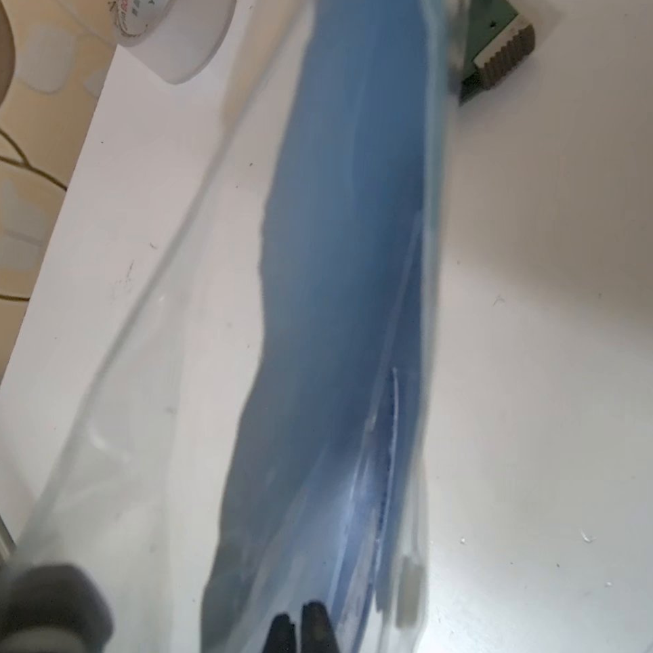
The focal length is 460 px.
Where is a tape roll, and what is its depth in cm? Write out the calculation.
Pixel: (172, 17)
Endpoints: (115, 32), (226, 32)
Apparent size = 226 - 115 = 111 px
Actual size ~ 8.7 cm
Distance = focal length * actual size / apparent size = 460 * 8.7 / 111 = 36.1 cm
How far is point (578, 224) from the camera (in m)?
0.207
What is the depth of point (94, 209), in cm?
43.6
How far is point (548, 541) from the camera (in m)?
0.203
